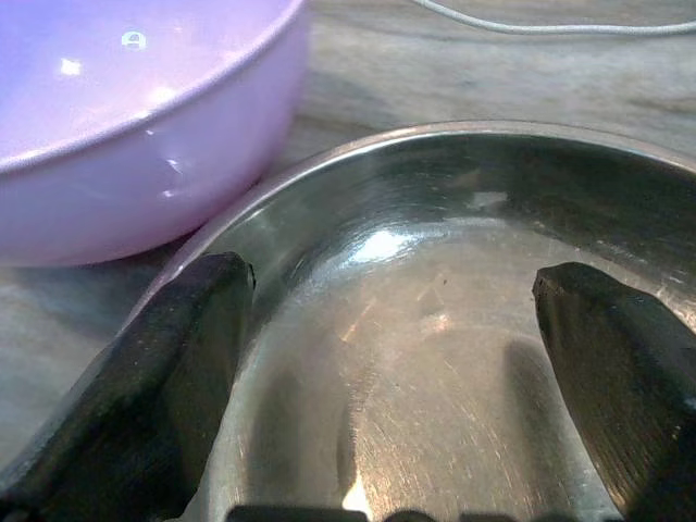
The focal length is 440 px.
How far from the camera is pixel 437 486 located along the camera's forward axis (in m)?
0.10

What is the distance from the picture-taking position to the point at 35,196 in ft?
0.27

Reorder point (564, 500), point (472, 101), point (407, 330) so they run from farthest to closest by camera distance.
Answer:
point (472, 101) > point (407, 330) > point (564, 500)

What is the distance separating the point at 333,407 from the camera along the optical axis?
0.11 meters

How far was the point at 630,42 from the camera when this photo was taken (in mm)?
179

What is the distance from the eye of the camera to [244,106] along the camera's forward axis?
11.0cm

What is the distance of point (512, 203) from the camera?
12.5 cm

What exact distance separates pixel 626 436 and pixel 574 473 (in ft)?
0.11

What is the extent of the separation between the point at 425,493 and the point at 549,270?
0.191ft

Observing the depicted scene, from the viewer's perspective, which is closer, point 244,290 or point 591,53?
point 244,290

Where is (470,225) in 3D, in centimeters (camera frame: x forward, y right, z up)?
(12.9, 3.6, 0.8)

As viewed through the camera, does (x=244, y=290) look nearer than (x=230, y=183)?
Yes

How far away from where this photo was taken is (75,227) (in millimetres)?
95

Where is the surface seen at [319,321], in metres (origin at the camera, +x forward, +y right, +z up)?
(0.121, -0.008, -0.018)

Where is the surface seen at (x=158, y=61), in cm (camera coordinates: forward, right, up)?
(19.2, -8.3, 8.5)

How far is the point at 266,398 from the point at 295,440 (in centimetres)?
1.3

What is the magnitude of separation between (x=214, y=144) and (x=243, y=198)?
1.5cm

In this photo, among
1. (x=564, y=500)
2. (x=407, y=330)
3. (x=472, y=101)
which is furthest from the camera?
(x=472, y=101)

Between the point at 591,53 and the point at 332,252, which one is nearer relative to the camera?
the point at 332,252

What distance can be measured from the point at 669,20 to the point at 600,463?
0.652ft

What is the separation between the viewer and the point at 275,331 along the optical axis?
0.12 m

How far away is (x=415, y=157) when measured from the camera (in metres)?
0.12

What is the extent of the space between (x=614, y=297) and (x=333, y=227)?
0.239 feet
